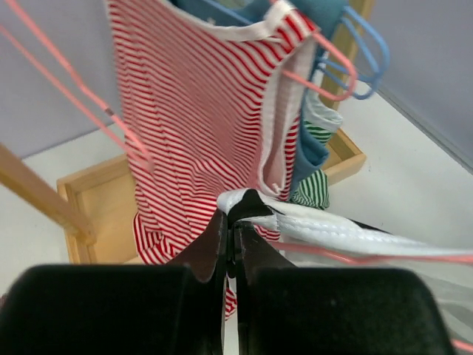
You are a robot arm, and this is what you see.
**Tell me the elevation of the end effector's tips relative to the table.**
The tips are 38.1 centimeters up.

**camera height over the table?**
It's 51.8 centimeters up.

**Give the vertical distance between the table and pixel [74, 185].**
It's 3.3 centimeters up.

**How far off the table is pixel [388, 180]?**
It's 0.0 centimeters up.

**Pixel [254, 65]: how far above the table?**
It's 36.3 centimeters up.

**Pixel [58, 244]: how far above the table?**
It's 0.0 centimeters up.

